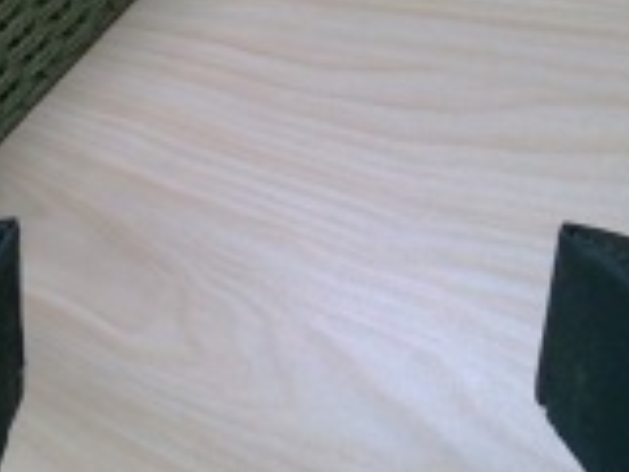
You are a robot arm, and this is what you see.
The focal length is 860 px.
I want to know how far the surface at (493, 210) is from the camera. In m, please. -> 0.285m.
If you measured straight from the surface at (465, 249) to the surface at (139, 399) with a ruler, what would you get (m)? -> 0.117m.
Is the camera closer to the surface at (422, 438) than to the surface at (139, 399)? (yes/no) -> Yes.
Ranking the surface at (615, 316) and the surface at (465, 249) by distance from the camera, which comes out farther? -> The surface at (465, 249).
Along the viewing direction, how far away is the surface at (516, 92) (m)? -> 0.313m.
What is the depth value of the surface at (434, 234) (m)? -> 0.287m.
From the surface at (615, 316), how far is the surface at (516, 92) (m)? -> 0.232m.
